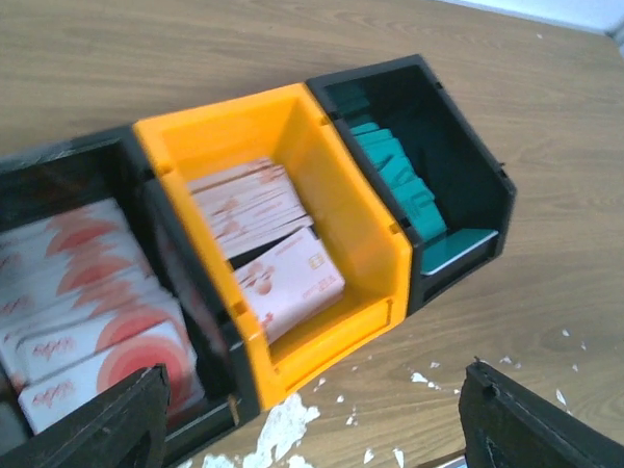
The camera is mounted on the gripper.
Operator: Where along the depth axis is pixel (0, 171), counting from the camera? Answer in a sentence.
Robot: Relative to the camera, pixel (0, 171) sits at a depth of 20.0 centimetres.
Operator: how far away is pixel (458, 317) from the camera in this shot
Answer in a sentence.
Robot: Relative to the camera, pixel (458, 317) sits at a depth of 34.7 centimetres.
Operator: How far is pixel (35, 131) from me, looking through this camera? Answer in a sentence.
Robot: Along the camera's viewing axis, pixel (35, 131) is 29.1 centimetres out.
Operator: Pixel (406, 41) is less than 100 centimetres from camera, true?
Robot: yes
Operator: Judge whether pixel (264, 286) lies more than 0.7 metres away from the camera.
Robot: no
